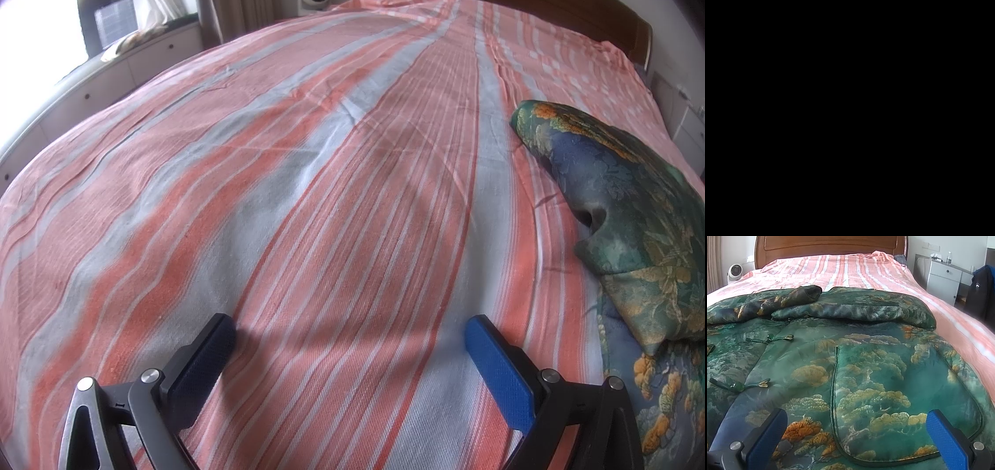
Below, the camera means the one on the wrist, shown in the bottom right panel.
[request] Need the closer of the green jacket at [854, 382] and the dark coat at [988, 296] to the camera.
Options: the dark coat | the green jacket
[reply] the green jacket
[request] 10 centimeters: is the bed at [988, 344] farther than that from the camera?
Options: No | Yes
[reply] Yes
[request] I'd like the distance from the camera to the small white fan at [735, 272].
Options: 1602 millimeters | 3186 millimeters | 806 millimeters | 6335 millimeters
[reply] 1602 millimeters
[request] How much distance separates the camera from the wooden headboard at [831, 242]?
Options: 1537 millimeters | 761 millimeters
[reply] 1537 millimeters
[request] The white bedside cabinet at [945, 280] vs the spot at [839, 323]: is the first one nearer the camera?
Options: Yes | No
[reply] No
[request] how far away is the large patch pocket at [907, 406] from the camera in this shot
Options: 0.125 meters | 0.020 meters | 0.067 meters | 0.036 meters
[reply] 0.125 meters
